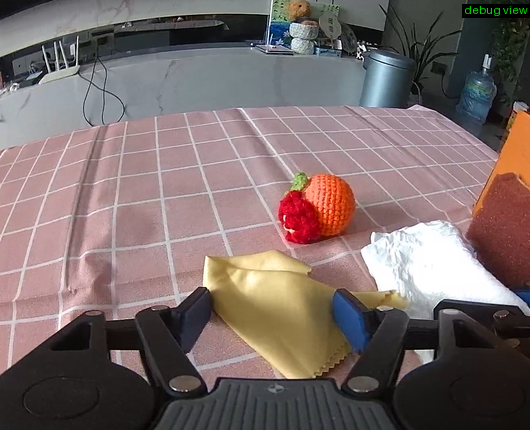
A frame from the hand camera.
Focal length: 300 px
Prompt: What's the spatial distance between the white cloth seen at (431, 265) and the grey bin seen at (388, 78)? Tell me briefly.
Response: Around 54.4 inches.

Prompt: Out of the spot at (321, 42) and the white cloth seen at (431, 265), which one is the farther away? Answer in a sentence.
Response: I think the spot at (321, 42).

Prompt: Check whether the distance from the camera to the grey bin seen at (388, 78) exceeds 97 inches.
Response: no

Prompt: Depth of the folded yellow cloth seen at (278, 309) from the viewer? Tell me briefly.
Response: Roughly 5.2 inches.

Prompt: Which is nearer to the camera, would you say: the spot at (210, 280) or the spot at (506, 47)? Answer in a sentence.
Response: The spot at (210, 280) sits closer.

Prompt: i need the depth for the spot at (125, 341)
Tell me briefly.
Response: Roughly 3.2 inches.

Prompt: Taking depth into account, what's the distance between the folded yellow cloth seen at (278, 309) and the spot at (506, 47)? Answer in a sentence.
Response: It's about 109.2 inches.

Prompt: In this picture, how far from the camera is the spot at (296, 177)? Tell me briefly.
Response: Looks like 7.9 inches.

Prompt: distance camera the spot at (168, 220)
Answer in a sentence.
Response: The spot at (168, 220) sits about 8.3 inches away.

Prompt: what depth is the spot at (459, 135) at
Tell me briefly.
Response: About 16.3 inches.

